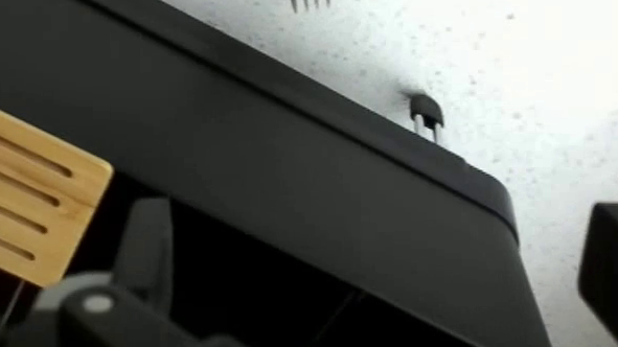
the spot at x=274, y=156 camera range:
11.9 in
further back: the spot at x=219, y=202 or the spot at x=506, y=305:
the spot at x=506, y=305
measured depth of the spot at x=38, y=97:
9.9 in
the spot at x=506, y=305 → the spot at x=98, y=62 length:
7.3 in
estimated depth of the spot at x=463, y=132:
17.8 in
